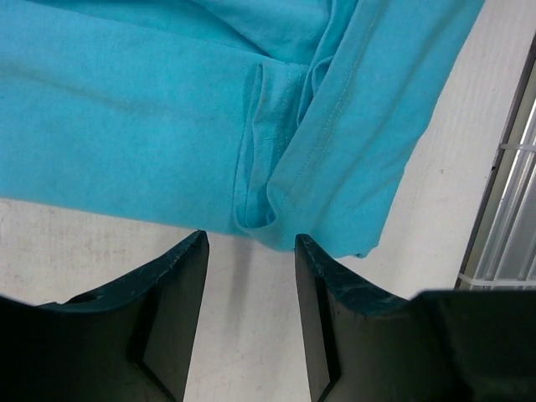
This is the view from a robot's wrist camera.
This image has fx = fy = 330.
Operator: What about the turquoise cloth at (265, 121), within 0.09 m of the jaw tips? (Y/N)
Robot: Y
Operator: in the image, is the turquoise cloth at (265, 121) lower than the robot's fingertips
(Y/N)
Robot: N
